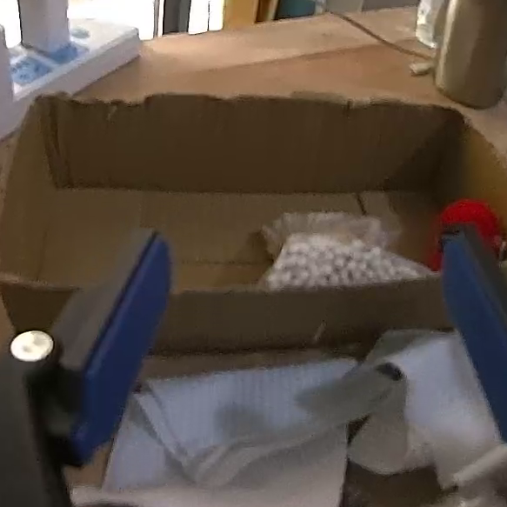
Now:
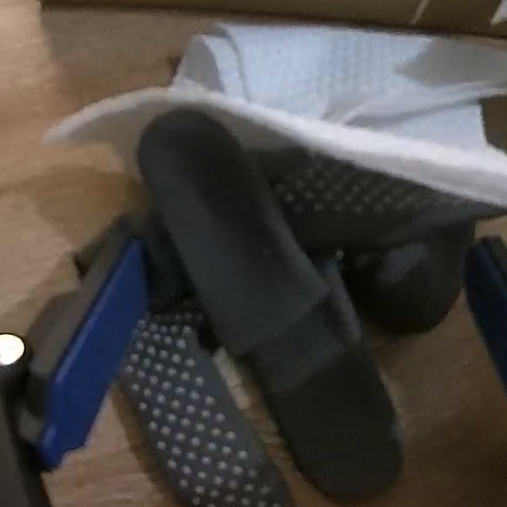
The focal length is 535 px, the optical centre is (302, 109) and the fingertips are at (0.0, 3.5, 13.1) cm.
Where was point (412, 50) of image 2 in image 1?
[304, 380]
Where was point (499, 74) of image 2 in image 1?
[365, 397]
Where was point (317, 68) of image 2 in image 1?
[223, 411]
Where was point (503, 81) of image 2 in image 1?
[368, 403]
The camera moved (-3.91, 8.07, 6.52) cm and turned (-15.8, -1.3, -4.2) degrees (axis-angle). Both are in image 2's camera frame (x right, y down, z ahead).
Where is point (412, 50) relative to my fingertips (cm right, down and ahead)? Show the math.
In image 1: (304, 380)
Lens distortion: too large to triangulate
Estimated depth ≈ 18.2 cm
Right of the camera = (x − centre x) × depth ÷ focal length = (412 − 302) × 18.2 ÷ 535 = 3.7 cm
Down from the camera = (y − centre y) × depth ÷ focal length = (50 − 109) × 18.2 ÷ 535 = -2.0 cm
From the fingertips = (right, down, depth) − fingertips = (3.7, -2.0, 18.2) − (0.0, 3.5, 13.1) = (3.7, -5.5, 5.1) cm
Between the fingers? no
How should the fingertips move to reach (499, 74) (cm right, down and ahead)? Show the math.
In image 1: (365, 397)
Lens distortion: too large to triangulate
Estimated depth ≈ 17.6 cm
Right of the camera ≈ 6.8 cm
Down from the camera ≈ -1.2 cm
From the fingertips = (right, down, depth) − fingertips = (6.8, -1.2, 17.6) − (0.0, 3.5, 13.1) = (6.8, -4.7, 4.5) cm
Between the fingers? no
